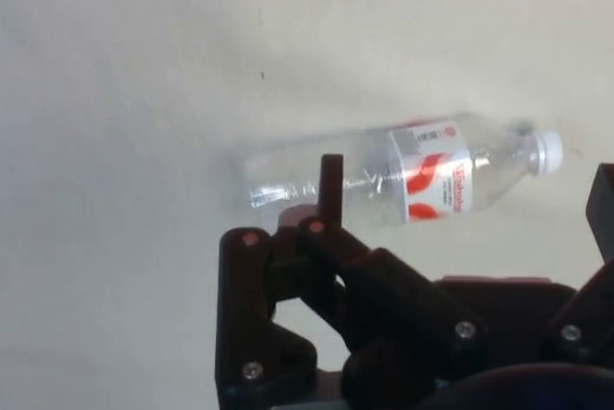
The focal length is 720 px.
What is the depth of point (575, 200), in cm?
61.2
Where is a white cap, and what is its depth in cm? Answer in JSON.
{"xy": [549, 141], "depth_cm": 51.5}
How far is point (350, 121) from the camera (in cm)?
51.8
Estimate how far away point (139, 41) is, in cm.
45.1
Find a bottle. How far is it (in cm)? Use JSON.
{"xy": [439, 168], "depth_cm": 48.9}
